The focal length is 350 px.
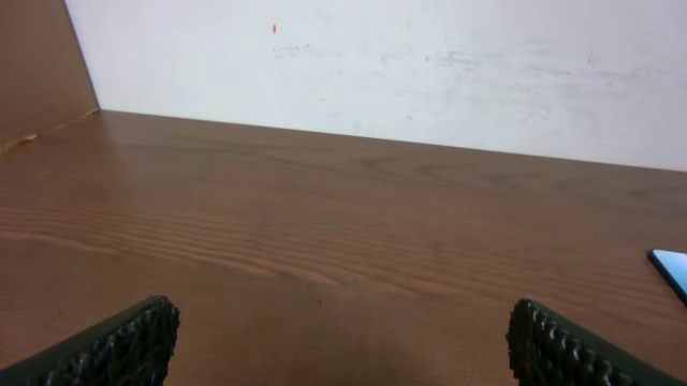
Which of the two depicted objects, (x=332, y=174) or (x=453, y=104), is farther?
(x=453, y=104)

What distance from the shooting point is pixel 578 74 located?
0.522 metres

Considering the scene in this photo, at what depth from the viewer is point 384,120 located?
59.4cm

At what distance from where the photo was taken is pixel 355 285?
12.63 inches

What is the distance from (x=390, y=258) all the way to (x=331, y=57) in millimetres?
351

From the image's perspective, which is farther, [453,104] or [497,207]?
[453,104]

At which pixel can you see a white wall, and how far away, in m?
(430, 64), 0.540 m

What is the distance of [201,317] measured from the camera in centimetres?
28.1

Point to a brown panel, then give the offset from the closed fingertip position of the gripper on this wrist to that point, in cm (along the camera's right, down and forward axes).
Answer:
(39, 64), offset (-46.8, -23.0, 43.2)

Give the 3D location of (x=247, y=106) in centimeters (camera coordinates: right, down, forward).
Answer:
(-17.2, -15.2, 60.9)

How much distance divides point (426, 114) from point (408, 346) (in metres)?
0.408

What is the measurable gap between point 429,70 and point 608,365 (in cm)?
53.8

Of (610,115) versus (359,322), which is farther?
(610,115)

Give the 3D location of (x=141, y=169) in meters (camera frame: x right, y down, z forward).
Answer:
(-0.278, -0.032, 0.470)

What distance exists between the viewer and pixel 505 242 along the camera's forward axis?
1.271 feet

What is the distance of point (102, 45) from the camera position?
0.584m

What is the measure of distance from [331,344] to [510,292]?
17.7 cm

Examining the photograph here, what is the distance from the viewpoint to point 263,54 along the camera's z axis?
56.1 centimetres

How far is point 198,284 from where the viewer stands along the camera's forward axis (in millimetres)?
310
